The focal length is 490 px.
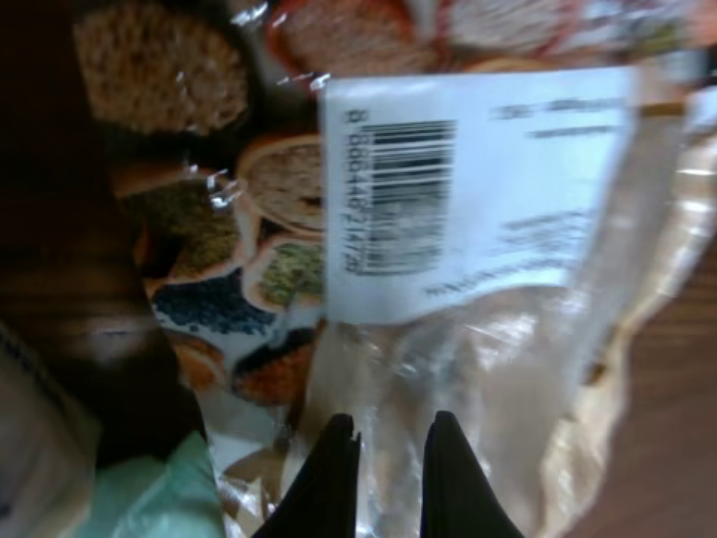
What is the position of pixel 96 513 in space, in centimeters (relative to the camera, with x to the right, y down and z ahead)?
(-4.7, 4.3, 8.6)

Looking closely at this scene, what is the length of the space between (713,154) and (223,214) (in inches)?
5.87

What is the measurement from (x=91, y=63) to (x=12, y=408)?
0.051m

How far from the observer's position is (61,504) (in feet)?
0.245

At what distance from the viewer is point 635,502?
9.13 inches

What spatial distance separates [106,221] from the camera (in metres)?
0.080

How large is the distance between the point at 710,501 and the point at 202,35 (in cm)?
35.6

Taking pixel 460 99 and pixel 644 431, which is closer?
pixel 460 99

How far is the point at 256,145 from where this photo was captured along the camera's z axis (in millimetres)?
79

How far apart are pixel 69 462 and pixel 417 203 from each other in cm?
7.3

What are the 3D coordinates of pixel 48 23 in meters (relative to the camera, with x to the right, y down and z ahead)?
(-0.042, -0.034, 0.067)

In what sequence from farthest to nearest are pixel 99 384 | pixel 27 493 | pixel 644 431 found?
pixel 644 431
pixel 99 384
pixel 27 493

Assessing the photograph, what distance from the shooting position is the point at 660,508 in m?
0.250

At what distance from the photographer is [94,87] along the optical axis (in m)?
0.071

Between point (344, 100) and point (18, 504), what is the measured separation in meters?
0.076

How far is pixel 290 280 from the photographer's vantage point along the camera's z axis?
0.301 feet

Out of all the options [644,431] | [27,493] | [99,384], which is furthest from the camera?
[644,431]

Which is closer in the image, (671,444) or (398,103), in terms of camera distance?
(398,103)

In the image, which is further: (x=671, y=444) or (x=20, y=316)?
(x=671, y=444)

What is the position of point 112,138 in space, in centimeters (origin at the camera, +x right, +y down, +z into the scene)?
(-3.7, -2.0, 7.4)

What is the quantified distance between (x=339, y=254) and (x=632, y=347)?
0.426 ft

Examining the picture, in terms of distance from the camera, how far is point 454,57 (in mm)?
86

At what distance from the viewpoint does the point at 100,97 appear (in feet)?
0.235
